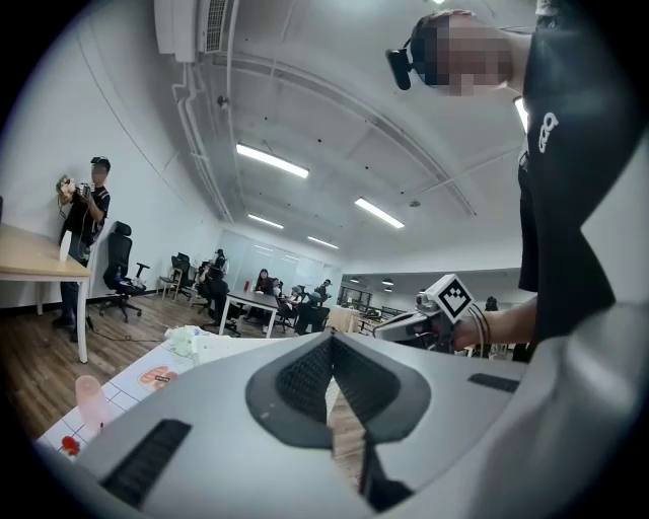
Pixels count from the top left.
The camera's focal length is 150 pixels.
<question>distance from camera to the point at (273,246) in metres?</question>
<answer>Approximately 5.40 meters.</answer>
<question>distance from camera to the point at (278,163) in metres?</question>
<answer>Approximately 2.10 meters.</answer>
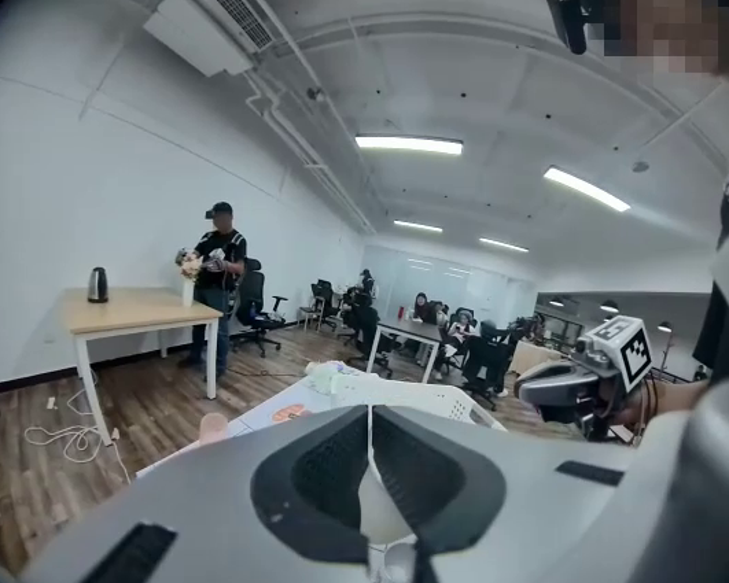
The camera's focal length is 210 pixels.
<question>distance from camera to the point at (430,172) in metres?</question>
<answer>Approximately 3.83 meters.</answer>
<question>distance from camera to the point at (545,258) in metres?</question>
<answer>Approximately 4.57 meters.</answer>
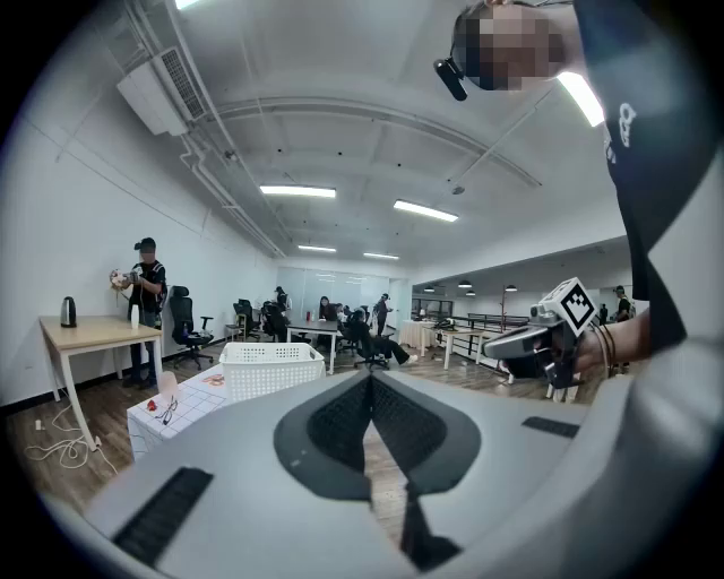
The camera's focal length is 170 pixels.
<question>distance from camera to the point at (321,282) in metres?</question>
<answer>Approximately 5.83 meters.</answer>
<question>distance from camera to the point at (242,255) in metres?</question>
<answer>Approximately 3.96 meters.</answer>
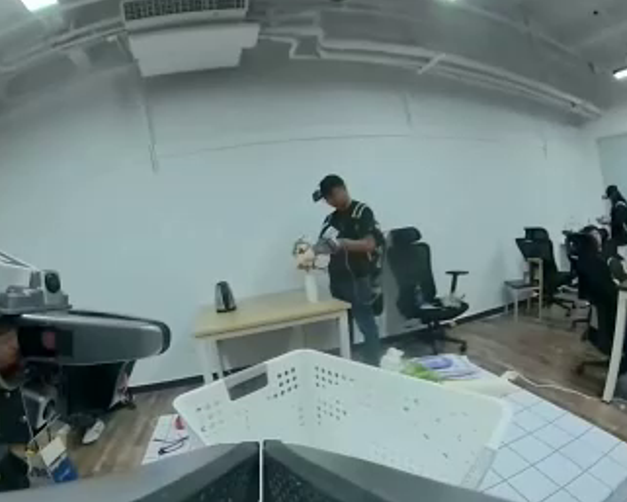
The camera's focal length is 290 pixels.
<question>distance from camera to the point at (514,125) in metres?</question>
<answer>Approximately 3.77 meters.</answer>
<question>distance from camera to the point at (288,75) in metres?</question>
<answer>Approximately 2.79 meters.</answer>
